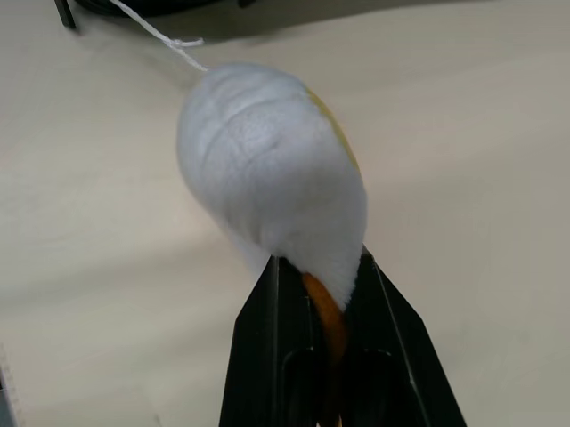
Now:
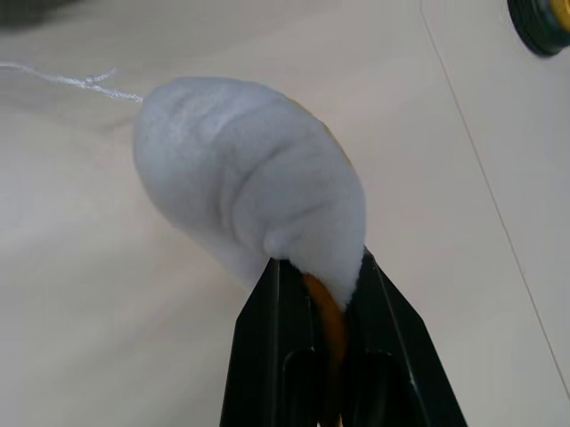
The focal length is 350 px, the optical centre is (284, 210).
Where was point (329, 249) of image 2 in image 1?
moved
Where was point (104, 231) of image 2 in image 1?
hidden
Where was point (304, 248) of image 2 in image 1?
moved
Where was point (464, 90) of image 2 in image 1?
out of view
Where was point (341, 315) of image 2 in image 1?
on the gripper
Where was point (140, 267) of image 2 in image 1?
hidden
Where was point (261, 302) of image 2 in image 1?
on the gripper
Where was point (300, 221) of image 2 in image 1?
moved
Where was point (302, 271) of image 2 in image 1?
on the gripper
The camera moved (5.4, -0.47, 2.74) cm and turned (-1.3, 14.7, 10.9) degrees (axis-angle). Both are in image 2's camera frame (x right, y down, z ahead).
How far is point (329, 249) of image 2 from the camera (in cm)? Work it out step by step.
Same point in image 1: it moved, so can't triangulate
Depth by eye ≈ 6.6 cm
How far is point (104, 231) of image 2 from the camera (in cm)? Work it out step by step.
Same point in image 1: hidden, so can't triangulate
Depth by eye ≈ 12.1 cm
